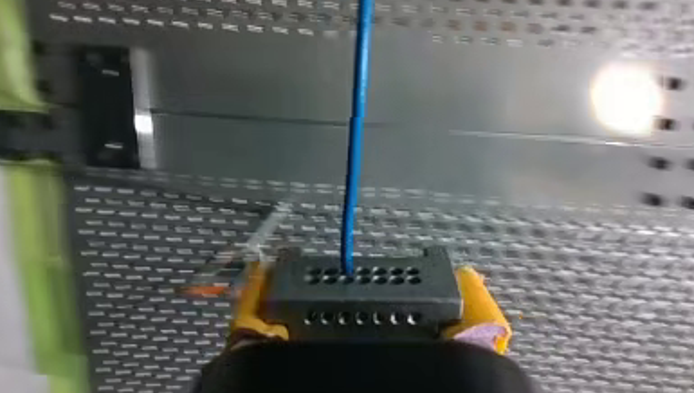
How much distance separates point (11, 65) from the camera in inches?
17.69

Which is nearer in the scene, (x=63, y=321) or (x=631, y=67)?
(x=631, y=67)

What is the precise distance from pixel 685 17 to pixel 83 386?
0.612m

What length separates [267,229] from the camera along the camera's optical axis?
0.421m

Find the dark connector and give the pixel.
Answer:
(363, 296)

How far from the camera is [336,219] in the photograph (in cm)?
46.3

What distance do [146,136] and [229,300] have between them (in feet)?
0.525

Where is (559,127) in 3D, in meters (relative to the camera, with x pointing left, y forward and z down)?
(-0.166, 0.424, -0.054)

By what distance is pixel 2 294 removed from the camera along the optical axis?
20.33 inches

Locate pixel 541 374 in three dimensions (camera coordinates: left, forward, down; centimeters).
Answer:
(-17.3, 47.8, 15.7)

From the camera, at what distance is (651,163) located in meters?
0.423

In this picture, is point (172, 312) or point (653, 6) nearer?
point (653, 6)

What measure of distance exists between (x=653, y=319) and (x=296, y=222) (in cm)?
31.4

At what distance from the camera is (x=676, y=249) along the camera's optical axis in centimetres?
43.8

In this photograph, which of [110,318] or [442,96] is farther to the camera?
[110,318]

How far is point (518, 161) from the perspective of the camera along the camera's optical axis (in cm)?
43.4

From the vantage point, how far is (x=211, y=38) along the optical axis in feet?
1.423

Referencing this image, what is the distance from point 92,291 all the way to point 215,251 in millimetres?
126
